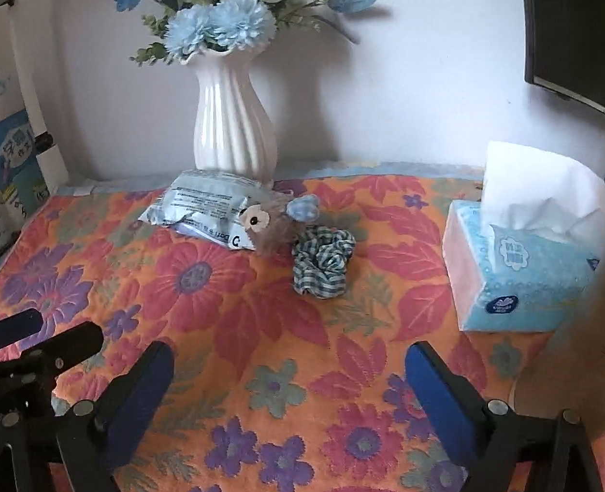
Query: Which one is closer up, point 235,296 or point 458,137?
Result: point 235,296
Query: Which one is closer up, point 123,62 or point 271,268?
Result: point 271,268
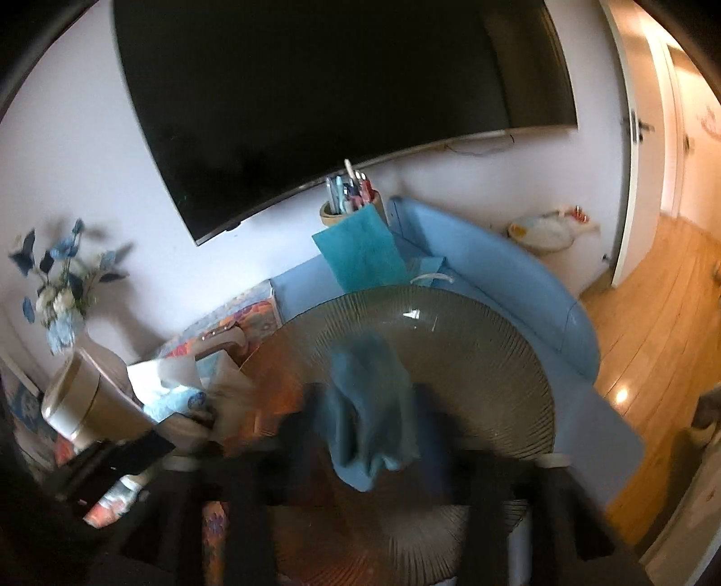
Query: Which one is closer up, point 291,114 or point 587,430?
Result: point 587,430
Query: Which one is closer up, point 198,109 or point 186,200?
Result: point 198,109
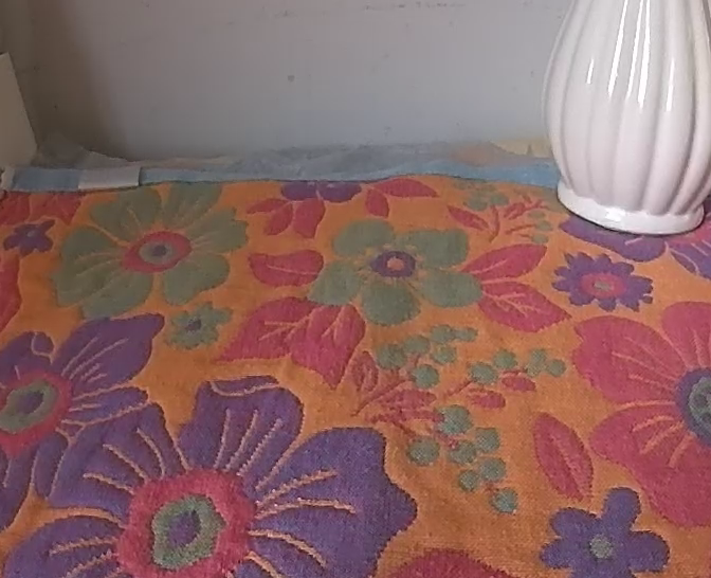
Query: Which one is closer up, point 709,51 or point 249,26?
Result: point 709,51
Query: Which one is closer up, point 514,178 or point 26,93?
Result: point 514,178
